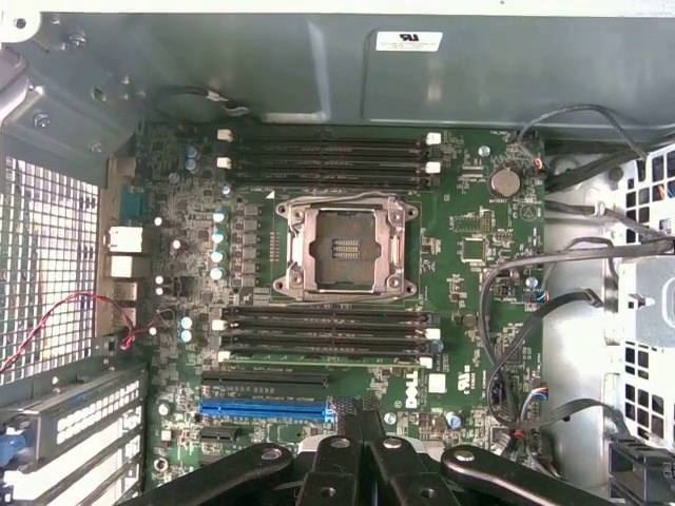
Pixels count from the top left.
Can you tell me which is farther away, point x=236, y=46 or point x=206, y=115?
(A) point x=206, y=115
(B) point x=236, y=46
(A)
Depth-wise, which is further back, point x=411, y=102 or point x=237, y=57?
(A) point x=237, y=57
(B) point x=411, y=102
(B)
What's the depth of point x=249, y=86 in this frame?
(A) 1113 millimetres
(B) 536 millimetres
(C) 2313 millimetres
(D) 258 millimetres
(D)
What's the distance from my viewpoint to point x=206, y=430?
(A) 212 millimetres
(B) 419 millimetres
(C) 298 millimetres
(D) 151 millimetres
(C)
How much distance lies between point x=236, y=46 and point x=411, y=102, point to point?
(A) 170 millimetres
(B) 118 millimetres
(B)
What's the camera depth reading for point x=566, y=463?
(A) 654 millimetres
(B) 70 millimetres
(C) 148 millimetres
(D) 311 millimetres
(D)
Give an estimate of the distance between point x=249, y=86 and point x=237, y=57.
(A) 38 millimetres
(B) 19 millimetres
(A)
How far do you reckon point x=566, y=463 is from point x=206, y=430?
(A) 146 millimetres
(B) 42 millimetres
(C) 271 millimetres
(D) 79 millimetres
(C)
